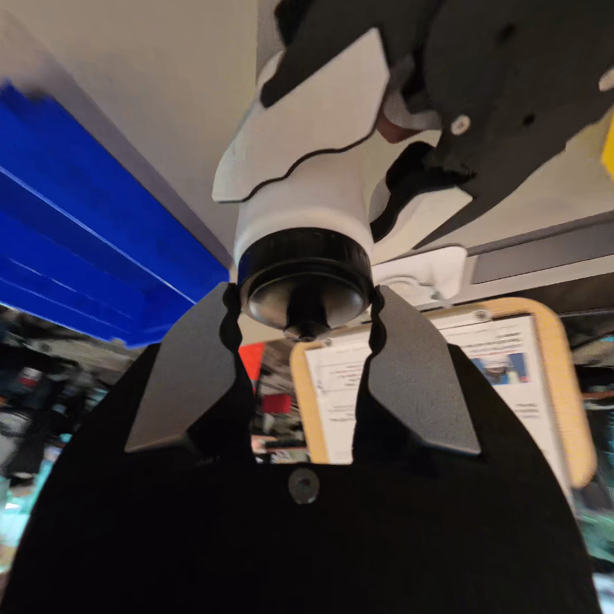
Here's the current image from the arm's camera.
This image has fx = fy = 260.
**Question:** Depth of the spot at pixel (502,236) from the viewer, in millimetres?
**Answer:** 375

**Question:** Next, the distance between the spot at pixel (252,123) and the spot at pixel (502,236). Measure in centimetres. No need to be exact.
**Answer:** 42

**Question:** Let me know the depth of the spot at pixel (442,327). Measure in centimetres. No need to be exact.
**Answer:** 32

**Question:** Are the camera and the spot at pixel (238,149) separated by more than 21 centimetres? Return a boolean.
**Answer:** false

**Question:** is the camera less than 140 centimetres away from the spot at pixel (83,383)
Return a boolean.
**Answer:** false

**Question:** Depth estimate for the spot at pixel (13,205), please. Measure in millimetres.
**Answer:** 306

